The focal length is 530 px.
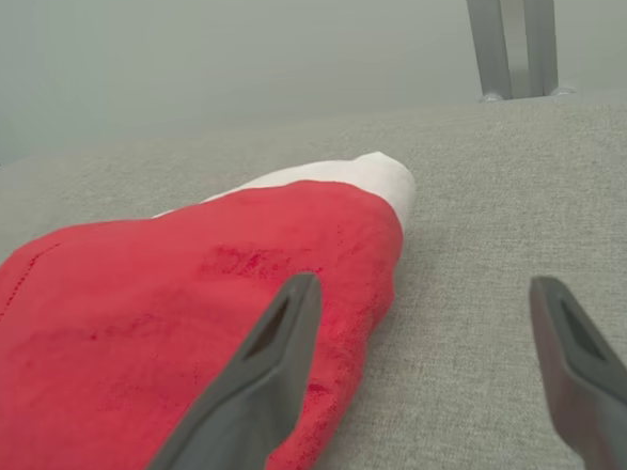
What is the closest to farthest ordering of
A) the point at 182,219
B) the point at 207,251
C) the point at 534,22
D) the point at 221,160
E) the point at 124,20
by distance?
the point at 207,251 → the point at 182,219 → the point at 221,160 → the point at 534,22 → the point at 124,20

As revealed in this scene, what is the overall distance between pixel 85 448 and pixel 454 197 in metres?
0.19

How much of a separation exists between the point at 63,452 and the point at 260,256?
87 mm

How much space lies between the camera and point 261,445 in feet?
0.26

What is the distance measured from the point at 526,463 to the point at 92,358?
0.487ft

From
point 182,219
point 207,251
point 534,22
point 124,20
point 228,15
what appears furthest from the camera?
point 124,20

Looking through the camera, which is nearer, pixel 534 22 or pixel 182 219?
pixel 182 219

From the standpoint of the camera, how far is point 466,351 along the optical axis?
0.19m

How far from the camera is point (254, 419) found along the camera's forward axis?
0.08 metres

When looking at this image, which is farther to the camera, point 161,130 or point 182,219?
point 161,130

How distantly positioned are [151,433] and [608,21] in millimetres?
601

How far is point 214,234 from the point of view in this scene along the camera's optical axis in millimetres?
207

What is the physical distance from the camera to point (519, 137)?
0.985ft

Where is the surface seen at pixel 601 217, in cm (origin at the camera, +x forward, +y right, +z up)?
(21.7, 12.8, 0.8)

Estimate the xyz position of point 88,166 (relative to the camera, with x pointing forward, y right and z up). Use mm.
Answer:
(507, -196, 60)

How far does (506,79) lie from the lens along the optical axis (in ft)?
2.08

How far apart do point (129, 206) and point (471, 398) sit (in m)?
0.29

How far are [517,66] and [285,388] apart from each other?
0.64 m

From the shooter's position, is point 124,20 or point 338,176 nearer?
point 338,176

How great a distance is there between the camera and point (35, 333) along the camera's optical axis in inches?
8.23

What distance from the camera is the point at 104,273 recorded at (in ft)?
0.71

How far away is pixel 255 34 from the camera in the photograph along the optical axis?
2.408 ft

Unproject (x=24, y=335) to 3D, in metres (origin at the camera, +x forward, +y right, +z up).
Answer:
(0.211, -0.105, -0.037)
